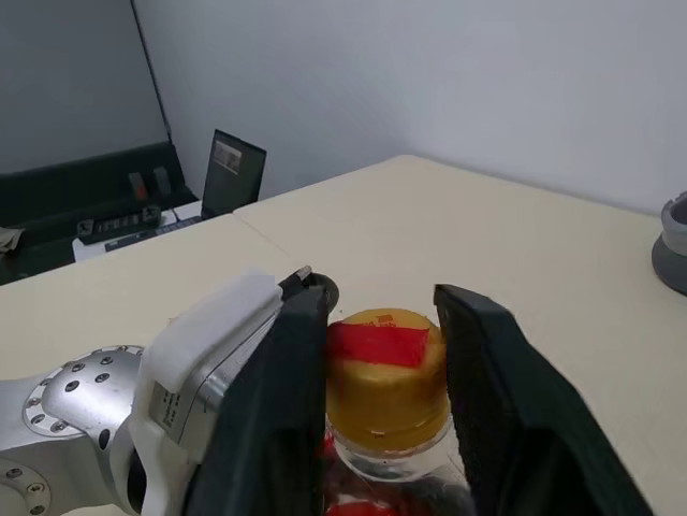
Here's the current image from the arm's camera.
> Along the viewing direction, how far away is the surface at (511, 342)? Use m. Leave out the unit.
0.071
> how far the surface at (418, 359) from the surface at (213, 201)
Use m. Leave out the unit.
0.994
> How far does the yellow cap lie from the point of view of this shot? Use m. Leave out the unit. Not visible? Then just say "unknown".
0.084
